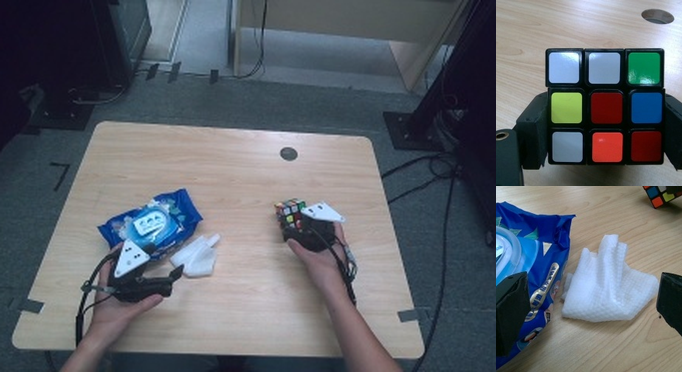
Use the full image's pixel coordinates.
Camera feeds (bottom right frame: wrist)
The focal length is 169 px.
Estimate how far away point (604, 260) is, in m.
0.18
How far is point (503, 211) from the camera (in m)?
0.21
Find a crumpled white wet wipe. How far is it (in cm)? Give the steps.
Location: (607, 282)
Edges: (578, 263), (632, 318)
Size in the image = √((632 - 578)² + (318 - 263)²) = 77 px
Actual size ≈ 7.9 cm
Depth = focal length × actual size / size in the image = 169 × 7.9 / 77 = 17.3 cm
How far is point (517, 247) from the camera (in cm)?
15.3
